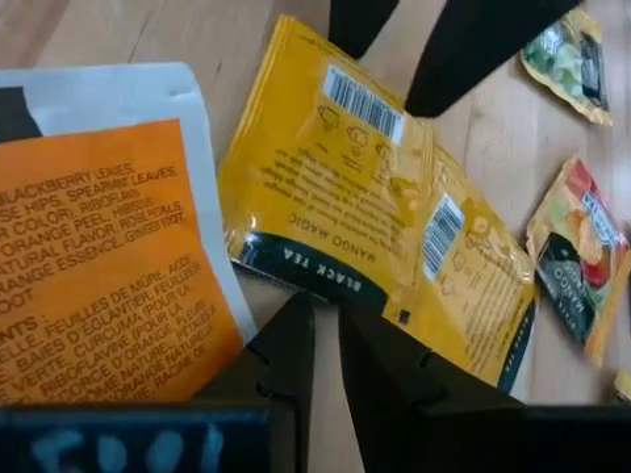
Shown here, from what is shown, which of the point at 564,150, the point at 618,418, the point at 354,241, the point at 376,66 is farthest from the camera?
the point at 564,150

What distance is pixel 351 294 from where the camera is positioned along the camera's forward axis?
0.109 metres

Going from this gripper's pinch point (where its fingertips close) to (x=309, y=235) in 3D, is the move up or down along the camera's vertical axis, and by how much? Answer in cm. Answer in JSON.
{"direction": "up", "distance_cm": 2.0}

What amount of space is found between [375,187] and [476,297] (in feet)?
0.168

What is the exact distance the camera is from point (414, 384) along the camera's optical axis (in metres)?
0.065

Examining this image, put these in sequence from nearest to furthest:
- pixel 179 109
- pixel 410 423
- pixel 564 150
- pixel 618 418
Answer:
pixel 618 418, pixel 410 423, pixel 179 109, pixel 564 150

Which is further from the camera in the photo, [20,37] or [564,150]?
[564,150]

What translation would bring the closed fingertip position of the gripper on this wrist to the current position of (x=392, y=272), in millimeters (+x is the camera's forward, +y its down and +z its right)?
(9, -10, 18)

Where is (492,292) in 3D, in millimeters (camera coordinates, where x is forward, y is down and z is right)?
(143, 18, 58)

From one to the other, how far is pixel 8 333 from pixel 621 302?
22.6 cm

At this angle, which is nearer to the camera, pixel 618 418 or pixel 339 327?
pixel 618 418

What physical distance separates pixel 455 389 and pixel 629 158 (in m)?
0.221

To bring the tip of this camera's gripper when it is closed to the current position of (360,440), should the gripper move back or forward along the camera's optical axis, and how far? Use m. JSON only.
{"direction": "back", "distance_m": 0.023}

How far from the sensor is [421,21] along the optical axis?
0.149 m

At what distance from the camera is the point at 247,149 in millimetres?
101

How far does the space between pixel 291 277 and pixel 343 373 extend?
0.025 m

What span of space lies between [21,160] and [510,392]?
0.149 m

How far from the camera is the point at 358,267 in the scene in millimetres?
112

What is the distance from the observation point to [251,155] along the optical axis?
10.1cm

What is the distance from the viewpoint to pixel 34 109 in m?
0.072

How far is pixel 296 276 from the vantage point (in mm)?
101

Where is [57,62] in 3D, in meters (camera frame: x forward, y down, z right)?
(0.080, -0.034, -0.051)

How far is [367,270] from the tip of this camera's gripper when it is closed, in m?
0.016

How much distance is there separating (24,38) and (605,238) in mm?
222

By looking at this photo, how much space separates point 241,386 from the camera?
6.2 cm

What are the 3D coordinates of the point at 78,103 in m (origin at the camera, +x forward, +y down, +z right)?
(0.077, -0.025, -0.044)

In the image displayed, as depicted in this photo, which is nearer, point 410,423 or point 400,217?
point 410,423
